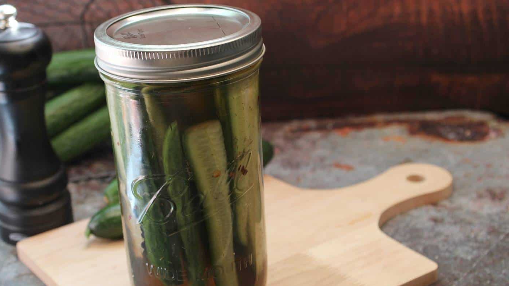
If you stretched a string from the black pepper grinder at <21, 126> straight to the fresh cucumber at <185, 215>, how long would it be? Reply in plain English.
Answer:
About 20.7 centimeters apart.
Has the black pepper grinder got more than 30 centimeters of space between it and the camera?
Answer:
yes
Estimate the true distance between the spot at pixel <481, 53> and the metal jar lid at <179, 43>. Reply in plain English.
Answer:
Around 48.5 centimeters, point to point.
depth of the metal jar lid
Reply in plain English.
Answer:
Depth: 53.9 centimeters.
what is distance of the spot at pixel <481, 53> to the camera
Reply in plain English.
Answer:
Somewhere near 94.1 centimeters.
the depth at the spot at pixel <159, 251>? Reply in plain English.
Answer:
57.1 centimeters from the camera.
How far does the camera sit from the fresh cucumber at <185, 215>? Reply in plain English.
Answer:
It's about 55.7 centimeters away.
